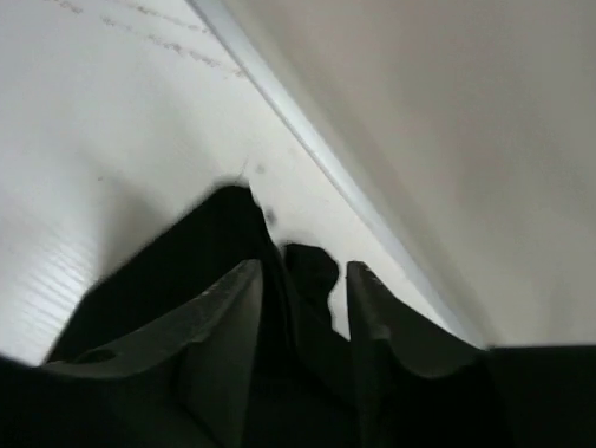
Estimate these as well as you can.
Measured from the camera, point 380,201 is 450 millimetres away.
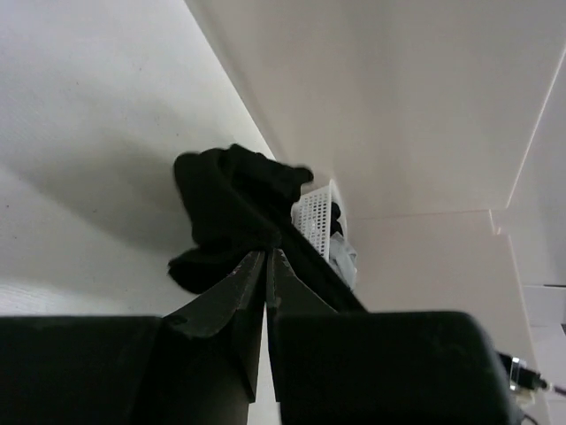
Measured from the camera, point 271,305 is 84 millimetres away.
